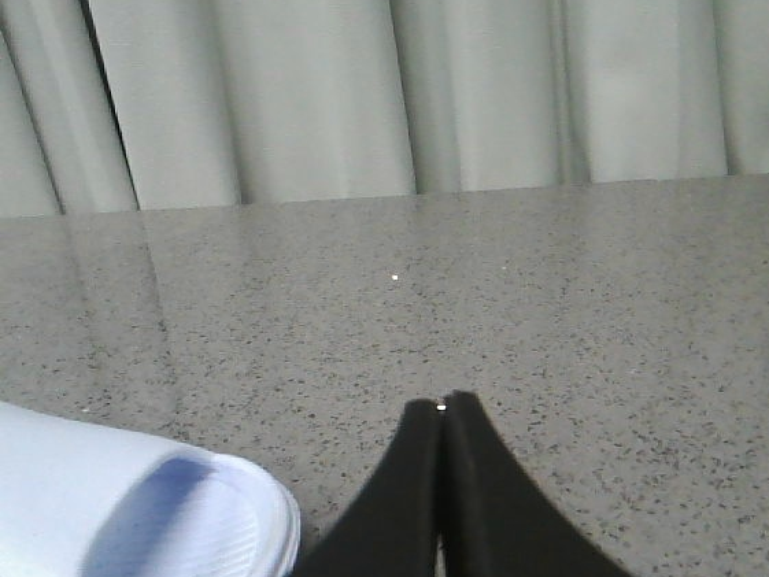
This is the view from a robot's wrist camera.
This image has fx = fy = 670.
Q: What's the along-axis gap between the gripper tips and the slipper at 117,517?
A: 5.8 centimetres.
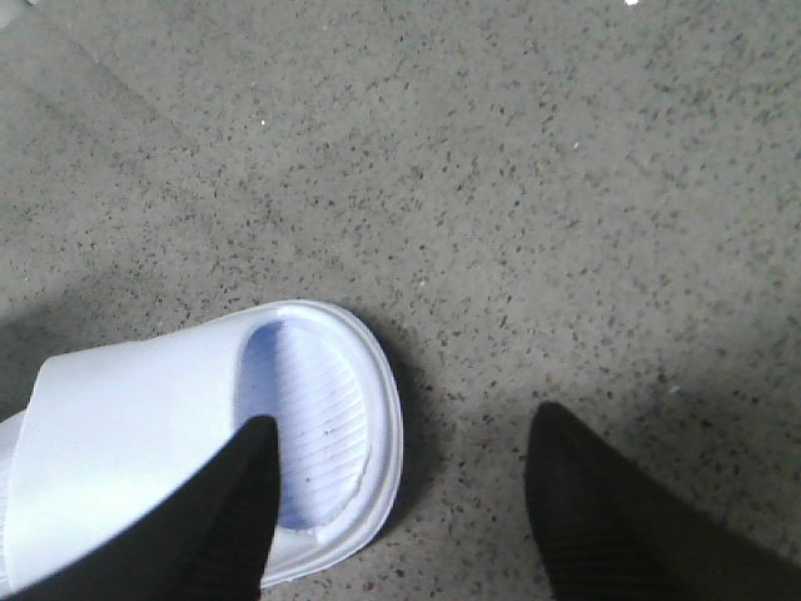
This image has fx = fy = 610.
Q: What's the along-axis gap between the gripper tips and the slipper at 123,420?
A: 7.9 centimetres.
